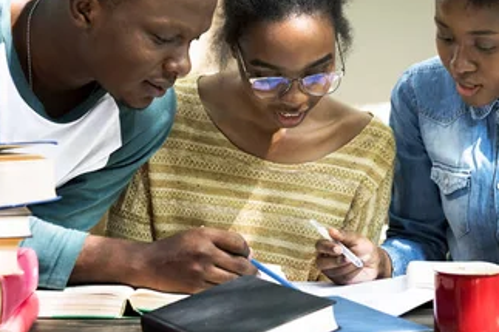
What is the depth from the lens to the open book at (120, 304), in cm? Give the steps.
Opposite edges: (37, 296), (186, 296)
True span across the view ≈ 30.5 cm
Span in the image = 186 − 37 = 149 px
Focal length ≈ 1190 px
Distance = focal length × true span ÷ span in the image = 1190 × 30.5 ÷ 149 = 243.6 cm
